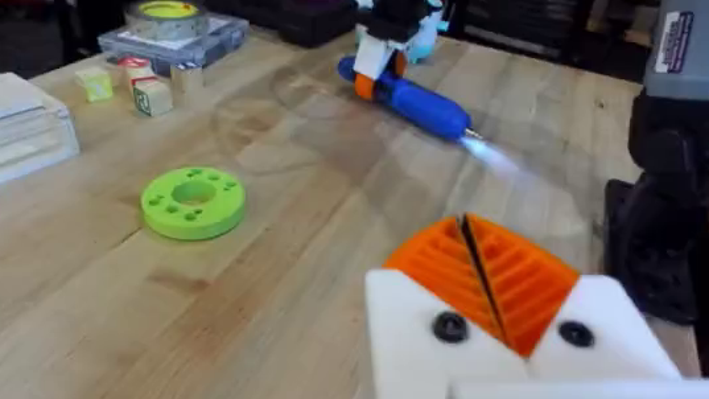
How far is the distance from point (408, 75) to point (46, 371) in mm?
615

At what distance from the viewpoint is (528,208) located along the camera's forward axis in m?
0.502

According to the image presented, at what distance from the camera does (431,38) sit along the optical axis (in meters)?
0.779

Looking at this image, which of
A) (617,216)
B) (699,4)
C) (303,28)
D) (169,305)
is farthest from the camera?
(303,28)

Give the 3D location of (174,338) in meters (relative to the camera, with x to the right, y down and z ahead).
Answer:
(-0.123, 0.095, 0.325)

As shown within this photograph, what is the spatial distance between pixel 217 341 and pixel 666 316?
35.3 cm

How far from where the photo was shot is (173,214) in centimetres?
40.0

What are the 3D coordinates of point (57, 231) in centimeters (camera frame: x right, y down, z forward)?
(-24.7, 2.7, 39.4)

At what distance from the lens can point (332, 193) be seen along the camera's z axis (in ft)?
1.584

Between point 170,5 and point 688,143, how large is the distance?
670 mm

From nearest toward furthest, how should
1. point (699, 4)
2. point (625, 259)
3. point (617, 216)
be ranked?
point (699, 4) → point (625, 259) → point (617, 216)

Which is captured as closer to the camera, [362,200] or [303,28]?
[362,200]

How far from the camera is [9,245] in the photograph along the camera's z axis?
14.79 inches

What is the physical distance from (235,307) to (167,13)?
1.639ft

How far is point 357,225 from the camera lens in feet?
1.466

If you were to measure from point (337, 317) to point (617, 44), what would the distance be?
1.877 meters

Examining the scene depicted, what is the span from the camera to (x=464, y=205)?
49.3cm

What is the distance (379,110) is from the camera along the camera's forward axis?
64.8cm

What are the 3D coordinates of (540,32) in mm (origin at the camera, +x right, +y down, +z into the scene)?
(666, -597, 1746)

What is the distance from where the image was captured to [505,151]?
23.50 inches

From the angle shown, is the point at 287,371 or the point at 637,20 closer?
the point at 287,371

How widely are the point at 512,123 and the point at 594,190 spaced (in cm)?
15.8

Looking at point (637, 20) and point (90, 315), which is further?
point (637, 20)
